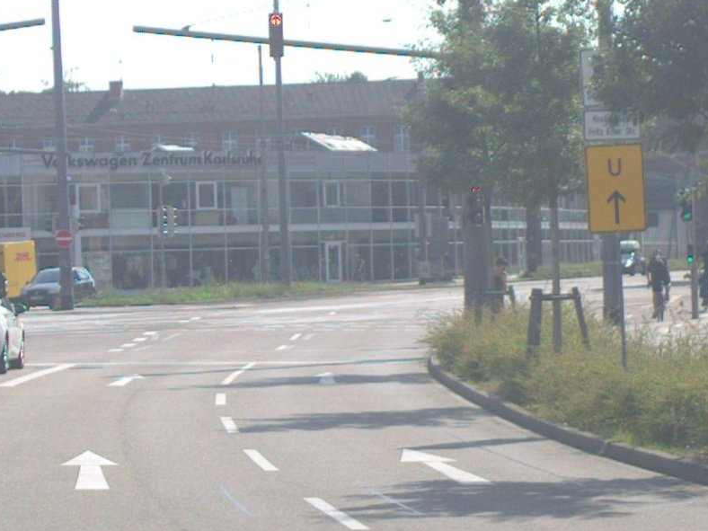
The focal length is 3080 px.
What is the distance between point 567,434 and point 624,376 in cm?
233

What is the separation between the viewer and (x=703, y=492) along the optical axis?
869 inches

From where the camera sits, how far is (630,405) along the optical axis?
2758cm

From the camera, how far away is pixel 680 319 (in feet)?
112

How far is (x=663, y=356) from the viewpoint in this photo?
31953mm

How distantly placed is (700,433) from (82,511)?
732 centimetres

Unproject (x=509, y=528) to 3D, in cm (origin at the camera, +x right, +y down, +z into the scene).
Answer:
(96, 161, 1896)

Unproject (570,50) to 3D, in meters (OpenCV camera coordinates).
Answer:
(2.55, -2.52, 36.58)

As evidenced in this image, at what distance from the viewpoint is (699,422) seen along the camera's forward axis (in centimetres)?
2570

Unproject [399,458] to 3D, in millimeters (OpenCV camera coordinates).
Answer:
(381, 1628, 26119)

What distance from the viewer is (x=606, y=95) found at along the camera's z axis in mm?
31142

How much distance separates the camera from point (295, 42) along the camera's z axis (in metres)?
56.4

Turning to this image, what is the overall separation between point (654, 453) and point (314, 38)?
31274 millimetres

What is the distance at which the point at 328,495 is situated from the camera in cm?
2178

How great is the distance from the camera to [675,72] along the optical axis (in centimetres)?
2534

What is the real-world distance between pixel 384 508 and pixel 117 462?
553cm

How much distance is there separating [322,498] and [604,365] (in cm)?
1178
